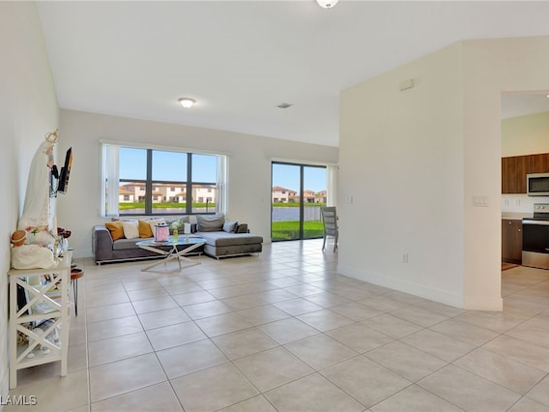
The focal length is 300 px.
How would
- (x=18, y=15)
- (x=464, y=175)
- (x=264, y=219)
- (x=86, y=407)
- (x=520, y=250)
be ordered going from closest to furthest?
(x=86, y=407)
(x=18, y=15)
(x=464, y=175)
(x=520, y=250)
(x=264, y=219)

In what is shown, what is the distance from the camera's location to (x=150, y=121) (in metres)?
6.58

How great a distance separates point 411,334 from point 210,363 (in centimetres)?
172

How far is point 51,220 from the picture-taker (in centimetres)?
383

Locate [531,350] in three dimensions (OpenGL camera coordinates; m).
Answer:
(2.01, -1.13, -2.33)

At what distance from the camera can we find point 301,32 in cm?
307

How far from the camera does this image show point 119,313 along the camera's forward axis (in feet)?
10.1

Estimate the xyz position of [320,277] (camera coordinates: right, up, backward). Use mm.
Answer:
(700, -1082, -4583)

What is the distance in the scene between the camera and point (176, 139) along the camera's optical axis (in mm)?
6885

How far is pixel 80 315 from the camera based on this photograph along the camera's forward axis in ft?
9.97

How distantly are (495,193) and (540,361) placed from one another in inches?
63.7

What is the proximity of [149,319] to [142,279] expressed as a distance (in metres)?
1.60

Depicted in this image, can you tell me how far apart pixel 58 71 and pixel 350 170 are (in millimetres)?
4254

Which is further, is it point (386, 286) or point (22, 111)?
point (386, 286)

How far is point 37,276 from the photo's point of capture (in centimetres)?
217

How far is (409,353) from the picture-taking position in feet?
7.50

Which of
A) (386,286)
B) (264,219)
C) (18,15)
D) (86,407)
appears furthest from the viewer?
(264,219)

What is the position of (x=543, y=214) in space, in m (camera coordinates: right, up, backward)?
(4.67, -0.14, -5.15)

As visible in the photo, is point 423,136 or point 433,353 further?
point 423,136

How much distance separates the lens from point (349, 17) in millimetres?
2807

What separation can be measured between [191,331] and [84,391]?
3.03 ft

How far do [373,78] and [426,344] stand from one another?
11.1 feet

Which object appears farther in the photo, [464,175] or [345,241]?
[345,241]
